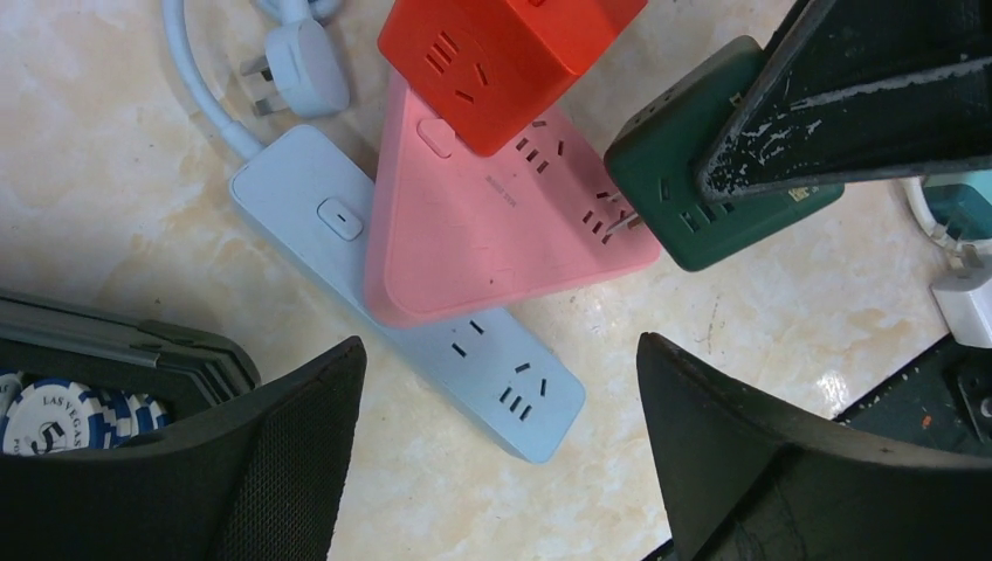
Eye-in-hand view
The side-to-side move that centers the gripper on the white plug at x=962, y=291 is 27.5cm right.
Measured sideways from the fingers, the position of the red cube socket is 0.4cm left.
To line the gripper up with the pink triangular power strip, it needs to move 0.5cm left.
